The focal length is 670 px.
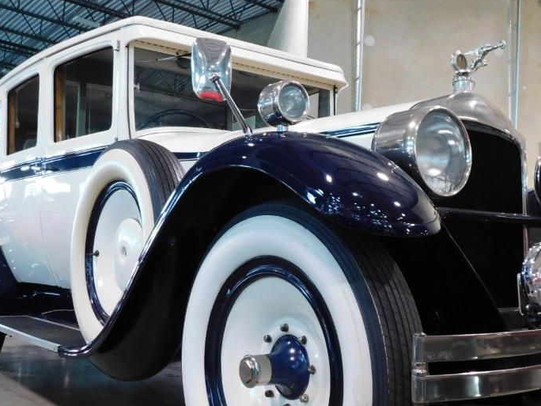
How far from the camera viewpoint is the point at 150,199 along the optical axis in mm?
2526

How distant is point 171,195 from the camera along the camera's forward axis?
84.7 inches

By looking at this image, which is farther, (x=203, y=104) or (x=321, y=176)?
(x=203, y=104)

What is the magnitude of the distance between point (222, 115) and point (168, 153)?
0.82m

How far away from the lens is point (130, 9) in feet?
50.6

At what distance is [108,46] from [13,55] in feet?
59.2

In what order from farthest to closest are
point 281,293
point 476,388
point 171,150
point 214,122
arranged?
point 214,122
point 171,150
point 281,293
point 476,388

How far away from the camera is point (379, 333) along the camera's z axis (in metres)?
1.48

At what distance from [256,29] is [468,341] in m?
15.0

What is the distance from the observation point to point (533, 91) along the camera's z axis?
9.42m

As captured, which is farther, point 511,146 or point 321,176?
point 511,146

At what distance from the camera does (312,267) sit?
65.0 inches

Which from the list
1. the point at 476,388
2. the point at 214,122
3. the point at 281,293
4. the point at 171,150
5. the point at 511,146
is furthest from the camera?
the point at 214,122

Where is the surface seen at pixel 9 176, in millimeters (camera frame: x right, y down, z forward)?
(-1533, -152, 4056)

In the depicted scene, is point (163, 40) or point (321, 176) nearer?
point (321, 176)

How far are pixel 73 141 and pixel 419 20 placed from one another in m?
6.96

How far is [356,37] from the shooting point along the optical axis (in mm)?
9161

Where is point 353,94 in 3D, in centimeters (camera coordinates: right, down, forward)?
(112, -146, 909)

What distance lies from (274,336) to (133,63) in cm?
182

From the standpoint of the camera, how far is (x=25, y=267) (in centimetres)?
393

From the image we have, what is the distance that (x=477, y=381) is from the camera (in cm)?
147

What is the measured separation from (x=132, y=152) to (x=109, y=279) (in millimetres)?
637

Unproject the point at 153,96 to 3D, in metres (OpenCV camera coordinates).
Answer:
(-0.56, -0.51, 3.28)
